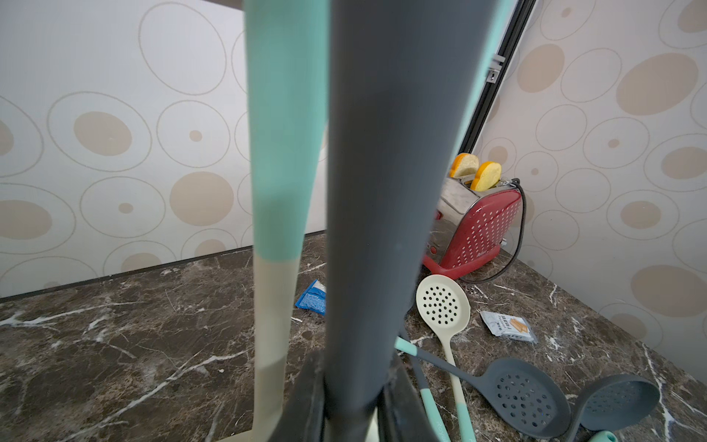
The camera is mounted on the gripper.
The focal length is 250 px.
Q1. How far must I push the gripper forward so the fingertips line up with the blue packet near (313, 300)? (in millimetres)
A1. ~259mm

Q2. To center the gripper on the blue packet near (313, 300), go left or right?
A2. Left

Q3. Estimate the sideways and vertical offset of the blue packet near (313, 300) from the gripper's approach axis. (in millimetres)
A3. Left: 64mm / down: 218mm

